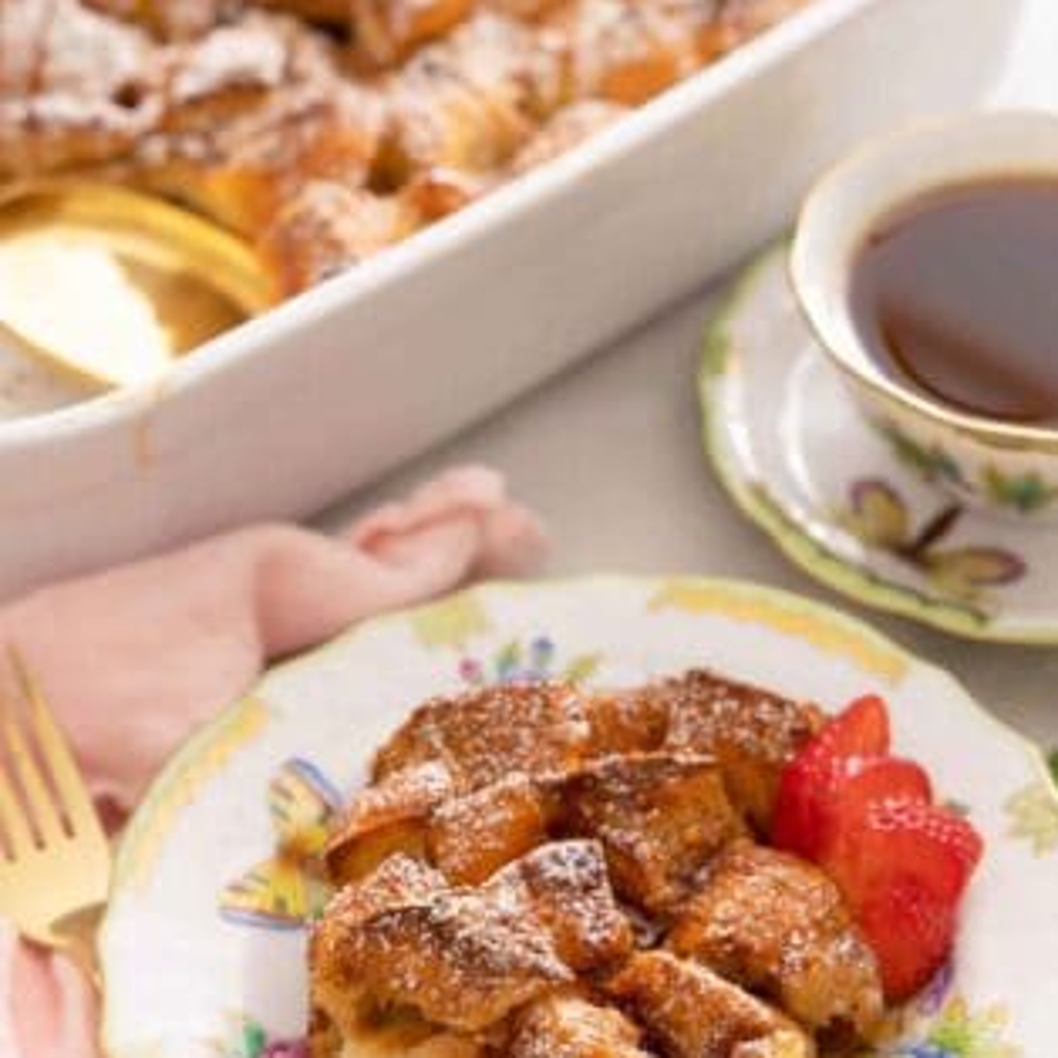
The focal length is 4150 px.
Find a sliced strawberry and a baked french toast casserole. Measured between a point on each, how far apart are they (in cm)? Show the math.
Sliced strawberry: at (904, 881), depth ~ 79.5 cm
Baked french toast casserole: at (581, 948), depth ~ 77.0 cm
Gap in the image plane ~ 6.3 cm
Depth gap = 79.5 - 77.0 = 2.5 cm
Straight-line distance = sqrt(gap in the image plane**2 + depth gap**2) = sqrt(6.3**2 + 2.5**2) = 6.8 cm
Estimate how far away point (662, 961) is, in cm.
77.0
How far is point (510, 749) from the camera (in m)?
0.811
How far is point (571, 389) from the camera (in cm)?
95.9
